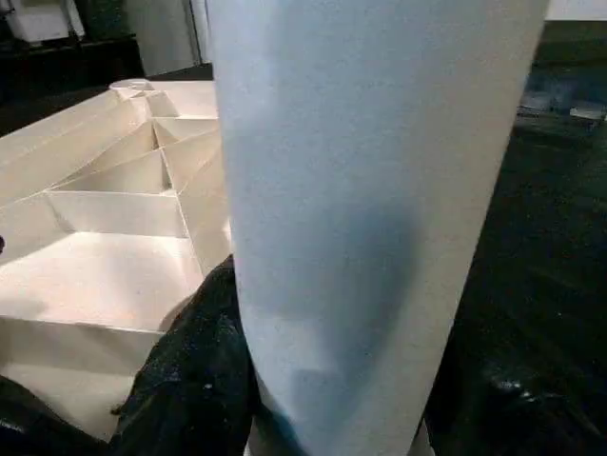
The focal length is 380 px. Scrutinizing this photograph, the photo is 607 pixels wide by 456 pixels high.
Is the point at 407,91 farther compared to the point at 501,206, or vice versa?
the point at 501,206

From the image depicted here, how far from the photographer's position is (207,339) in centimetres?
6.8

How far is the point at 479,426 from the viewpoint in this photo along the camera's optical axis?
0.218 ft

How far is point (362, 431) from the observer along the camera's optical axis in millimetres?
72

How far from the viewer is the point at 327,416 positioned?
0.069m

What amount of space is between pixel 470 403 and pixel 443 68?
0.193 feet

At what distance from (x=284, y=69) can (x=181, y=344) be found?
0.050 m

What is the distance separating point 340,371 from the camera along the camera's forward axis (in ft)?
0.208

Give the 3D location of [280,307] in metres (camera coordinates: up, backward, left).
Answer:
(-0.013, -0.060, 0.004)

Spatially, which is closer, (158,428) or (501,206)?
(158,428)

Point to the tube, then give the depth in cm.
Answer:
[370,209], 4.8 cm

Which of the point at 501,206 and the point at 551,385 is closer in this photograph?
the point at 551,385

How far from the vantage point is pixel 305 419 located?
0.233 feet

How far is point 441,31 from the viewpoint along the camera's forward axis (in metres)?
0.039

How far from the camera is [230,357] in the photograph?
68mm

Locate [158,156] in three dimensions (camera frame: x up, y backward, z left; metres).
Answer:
(0.069, -0.360, 0.140)

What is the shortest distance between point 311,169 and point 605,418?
20.7 centimetres
